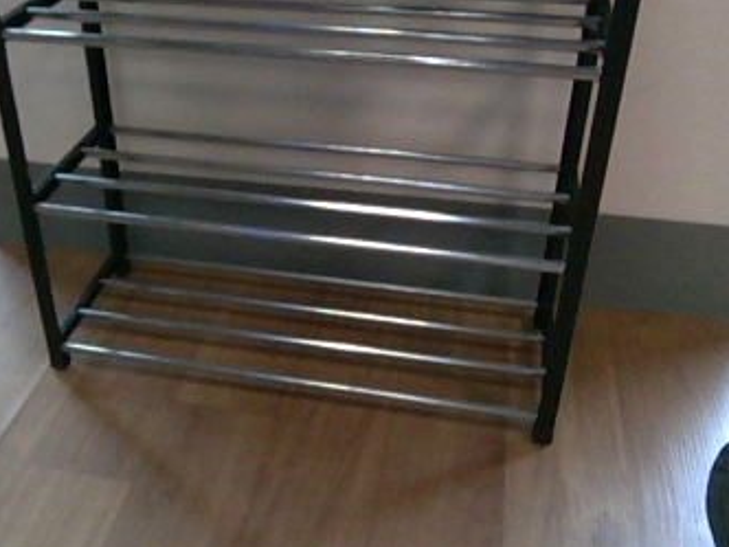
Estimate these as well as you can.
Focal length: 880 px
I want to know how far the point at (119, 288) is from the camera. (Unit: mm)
I'd estimate 1044 millimeters.
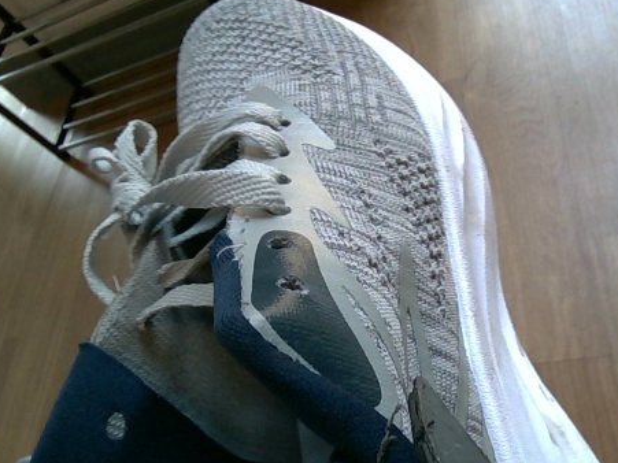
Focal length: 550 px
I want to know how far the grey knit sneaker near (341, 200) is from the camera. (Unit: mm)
I'd estimate 126 millimeters.
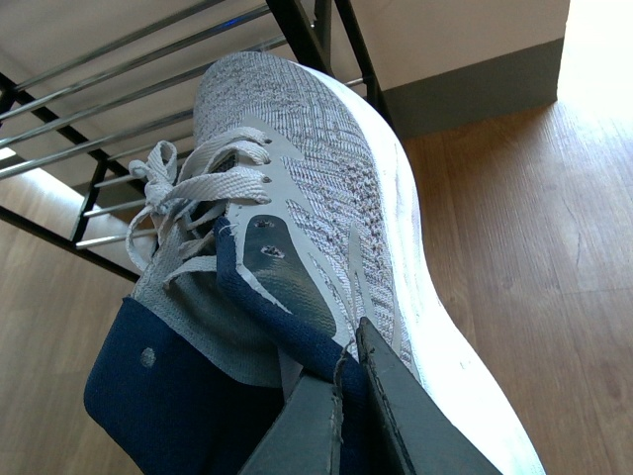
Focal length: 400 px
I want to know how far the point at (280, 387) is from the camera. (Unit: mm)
I'd estimate 106 millimeters.
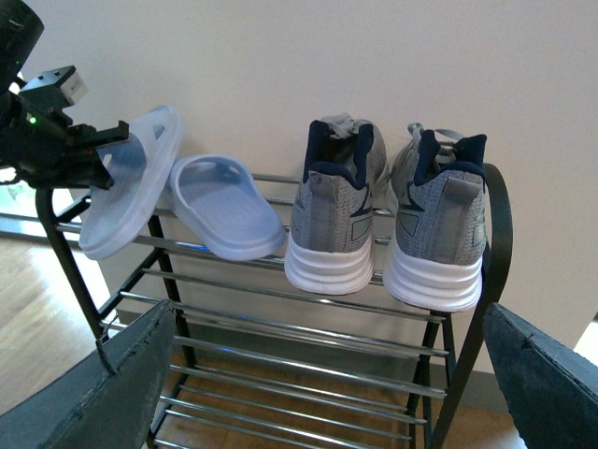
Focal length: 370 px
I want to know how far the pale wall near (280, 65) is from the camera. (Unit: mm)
I'd estimate 490 millimeters.
